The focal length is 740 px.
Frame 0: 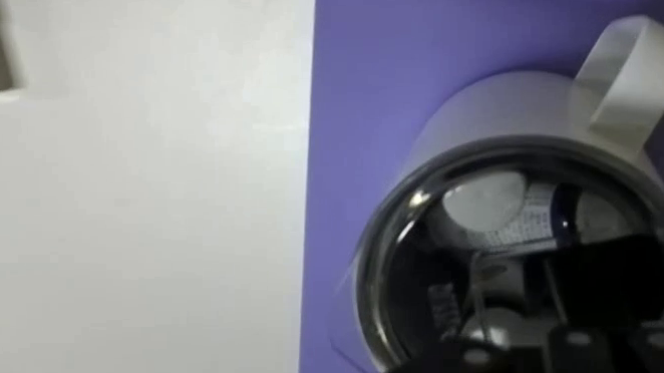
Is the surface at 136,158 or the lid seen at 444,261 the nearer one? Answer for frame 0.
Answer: Going with the lid seen at 444,261.
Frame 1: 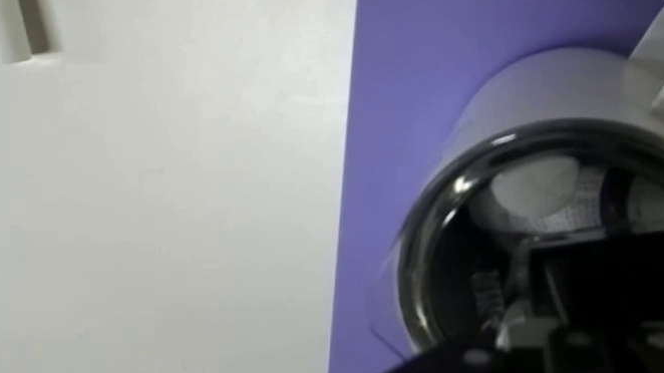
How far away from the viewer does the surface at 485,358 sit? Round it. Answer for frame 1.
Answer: The depth is 12 cm.
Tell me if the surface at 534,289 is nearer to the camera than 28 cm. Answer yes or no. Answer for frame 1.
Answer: Yes.
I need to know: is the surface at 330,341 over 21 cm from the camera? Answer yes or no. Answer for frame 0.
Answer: Yes.
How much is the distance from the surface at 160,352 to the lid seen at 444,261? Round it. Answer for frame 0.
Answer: Around 19 cm.
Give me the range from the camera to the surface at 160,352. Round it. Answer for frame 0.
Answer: That's 33 cm.
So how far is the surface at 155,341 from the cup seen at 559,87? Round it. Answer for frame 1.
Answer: approx 22 cm
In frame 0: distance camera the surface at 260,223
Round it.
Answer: 30 cm from the camera.
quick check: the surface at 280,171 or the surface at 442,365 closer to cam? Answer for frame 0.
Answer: The surface at 442,365, by the look of it.
